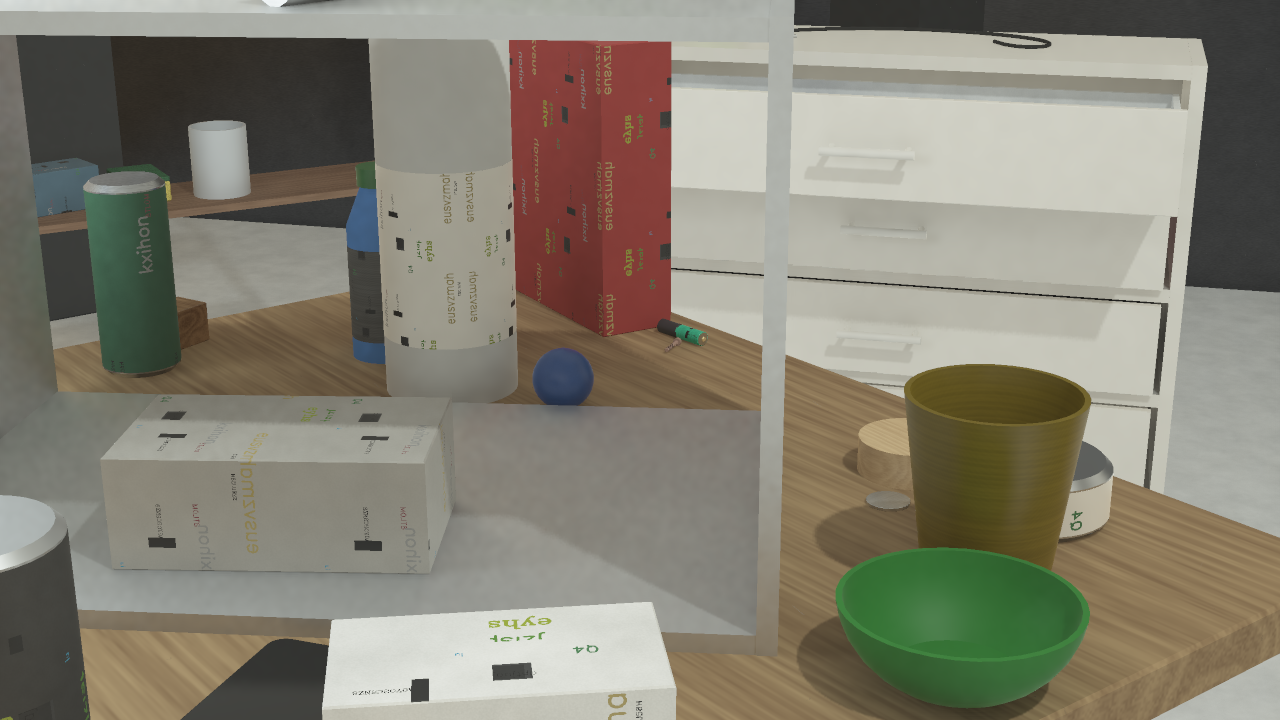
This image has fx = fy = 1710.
Out of the ball at pixel (x=563, y=377) and the bowl at pixel (x=961, y=623), which one is the farther away?
a: the bowl b: the ball
b

Out of pixel (x=1009, y=684) and the coin at pixel (x=888, y=501), which one is the farther away?
a: pixel (x=1009, y=684) b: the coin at pixel (x=888, y=501)
b

Out of pixel (x=1048, y=353) and the cup at pixel (x=993, y=463), which one is the farther away?
a: the cup at pixel (x=993, y=463) b: pixel (x=1048, y=353)
b

Out of pixel (x=863, y=217) and pixel (x=324, y=706), which one is the farther away?
a: pixel (x=324, y=706) b: pixel (x=863, y=217)
b

Out of pixel (x=7, y=53) and pixel (x=355, y=491), which one is the farther away?
a: pixel (x=7, y=53) b: pixel (x=355, y=491)
a

How far away from the viewer does pixel (x=1073, y=96) sit?
a: 1.049 m b: 8.937 m c: 2.142 m d: 4.376 m
c

How far do you reckon the coin at pixel (x=888, y=501) is from pixel (x=7, y=53)?
a: 0.970 m b: 0.588 m
b

What is the true 3D distance from the bowl at pixel (x=961, y=623) to the ball at pixel (x=563, y=377)?
a: 0.050 m b: 0.363 m c: 0.188 m d: 0.097 m
b

